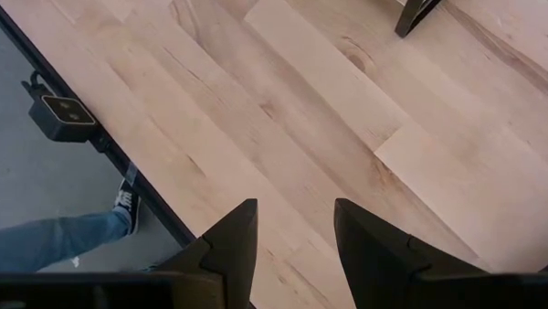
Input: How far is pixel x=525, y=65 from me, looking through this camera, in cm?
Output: 25 cm
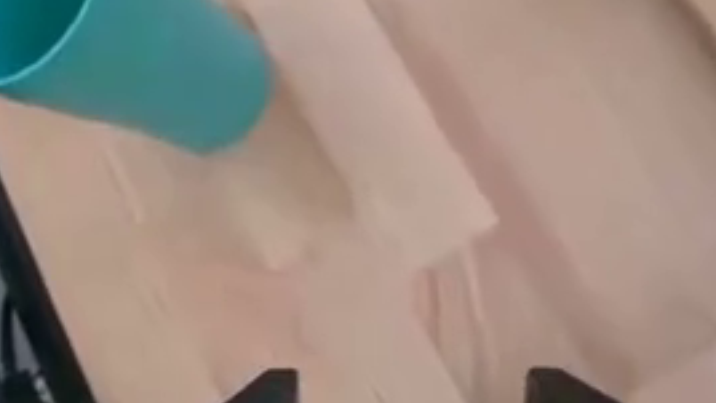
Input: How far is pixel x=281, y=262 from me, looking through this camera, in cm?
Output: 36 cm
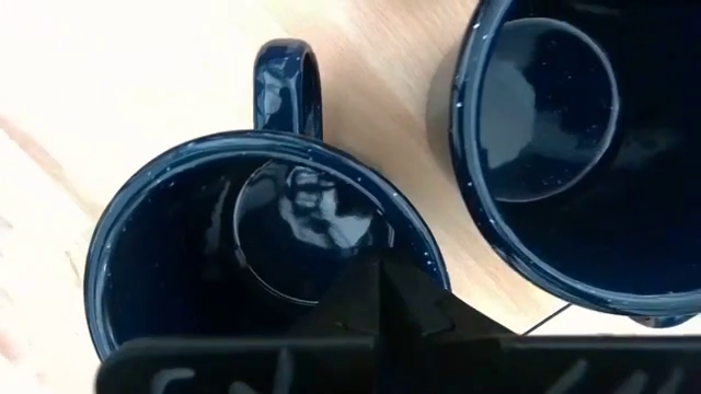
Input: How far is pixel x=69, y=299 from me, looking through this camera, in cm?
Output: 25 cm
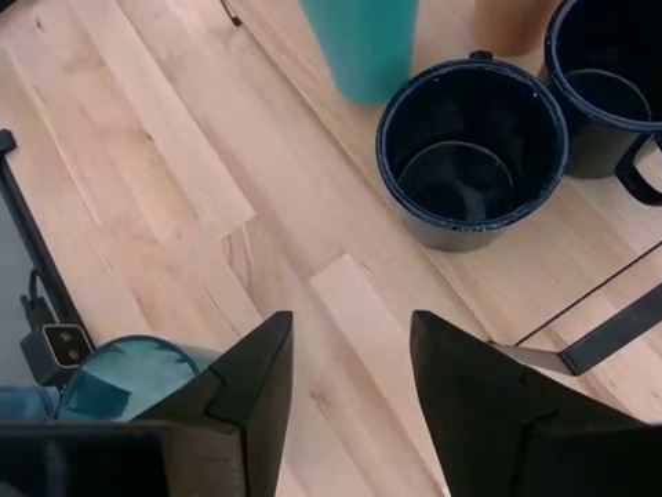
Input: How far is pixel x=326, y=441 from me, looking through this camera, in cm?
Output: 35 cm
